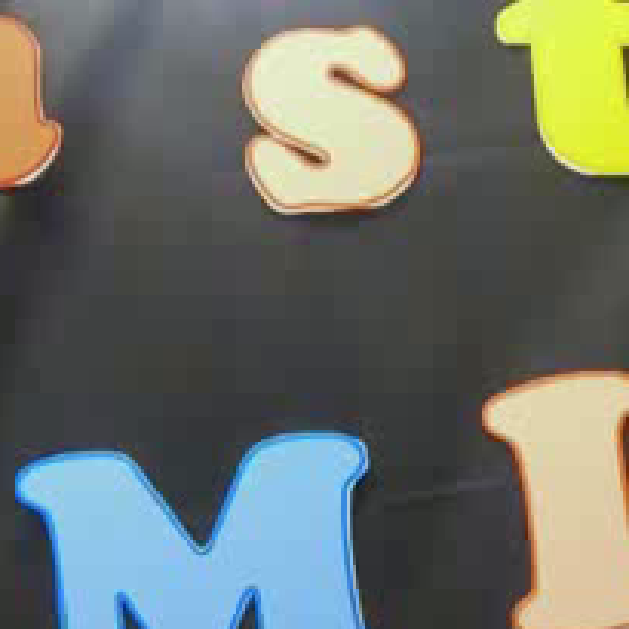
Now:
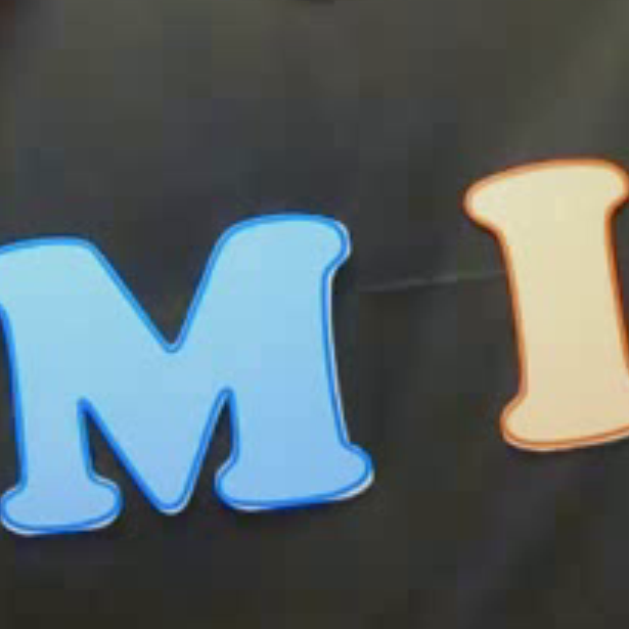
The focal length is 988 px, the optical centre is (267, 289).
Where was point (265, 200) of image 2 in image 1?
[290, 417]
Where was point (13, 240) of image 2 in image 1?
[58, 453]
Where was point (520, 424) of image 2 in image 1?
[529, 620]
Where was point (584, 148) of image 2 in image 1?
[598, 359]
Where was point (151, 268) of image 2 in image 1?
[184, 480]
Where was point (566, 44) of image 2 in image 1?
[581, 253]
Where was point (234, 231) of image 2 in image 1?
[261, 447]
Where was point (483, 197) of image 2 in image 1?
[498, 410]
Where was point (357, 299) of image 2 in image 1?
[376, 508]
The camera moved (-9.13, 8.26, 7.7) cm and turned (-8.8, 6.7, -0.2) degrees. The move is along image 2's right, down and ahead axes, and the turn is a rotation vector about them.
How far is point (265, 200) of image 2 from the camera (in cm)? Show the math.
Same point in image 1: (290, 417)
Lens distortion: too large to triangulate
Estimated depth ≈ 90.2 cm
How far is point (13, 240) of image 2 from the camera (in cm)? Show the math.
Same point in image 1: (58, 453)
Lens distortion: too large to triangulate
Estimated depth ≈ 86.8 cm
